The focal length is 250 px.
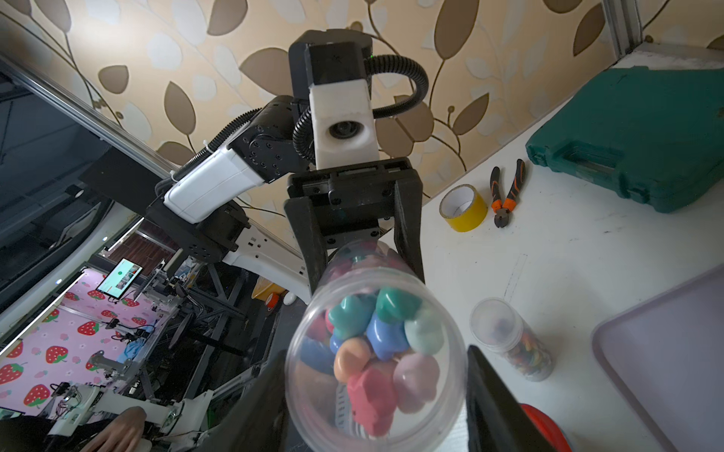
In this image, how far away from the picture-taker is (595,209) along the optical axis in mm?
392

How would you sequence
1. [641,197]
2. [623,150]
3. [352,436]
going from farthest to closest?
[623,150], [641,197], [352,436]

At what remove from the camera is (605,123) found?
1.312ft

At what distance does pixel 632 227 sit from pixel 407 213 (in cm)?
37.8

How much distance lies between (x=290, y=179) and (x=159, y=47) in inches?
25.70

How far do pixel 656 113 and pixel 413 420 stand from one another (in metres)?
0.514

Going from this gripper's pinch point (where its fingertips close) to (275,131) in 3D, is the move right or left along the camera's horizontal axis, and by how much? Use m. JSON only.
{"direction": "left", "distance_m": 0.098}

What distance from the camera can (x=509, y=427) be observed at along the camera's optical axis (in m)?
0.063

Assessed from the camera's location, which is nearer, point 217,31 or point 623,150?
point 623,150

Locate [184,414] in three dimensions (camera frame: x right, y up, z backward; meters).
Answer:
(-0.659, -0.650, -0.909)

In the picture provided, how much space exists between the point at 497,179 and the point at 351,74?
0.529 metres

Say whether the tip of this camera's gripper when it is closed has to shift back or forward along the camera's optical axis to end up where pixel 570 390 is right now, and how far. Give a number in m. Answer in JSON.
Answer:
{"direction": "forward", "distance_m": 0.207}

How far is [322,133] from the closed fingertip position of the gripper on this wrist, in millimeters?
106

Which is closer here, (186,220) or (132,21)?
(186,220)

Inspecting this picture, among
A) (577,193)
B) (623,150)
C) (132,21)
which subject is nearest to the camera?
(623,150)

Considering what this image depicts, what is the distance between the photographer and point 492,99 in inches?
24.74

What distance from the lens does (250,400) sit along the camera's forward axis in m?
0.070

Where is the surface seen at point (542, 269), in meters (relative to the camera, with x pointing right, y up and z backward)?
(0.276, -0.071, -0.400)

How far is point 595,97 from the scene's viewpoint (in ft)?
1.443

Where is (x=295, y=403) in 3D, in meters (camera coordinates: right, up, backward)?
(-0.024, -0.057, -0.084)

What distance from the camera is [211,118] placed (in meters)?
0.654

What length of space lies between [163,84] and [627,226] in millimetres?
947

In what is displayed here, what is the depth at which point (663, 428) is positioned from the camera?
9.50 inches

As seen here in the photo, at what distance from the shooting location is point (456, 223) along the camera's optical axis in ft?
1.792

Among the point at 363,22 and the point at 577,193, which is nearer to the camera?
the point at 577,193

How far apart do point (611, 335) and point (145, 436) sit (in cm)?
129.6

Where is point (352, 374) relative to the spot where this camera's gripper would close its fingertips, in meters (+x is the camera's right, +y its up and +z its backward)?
(-0.006, -0.001, 0.003)
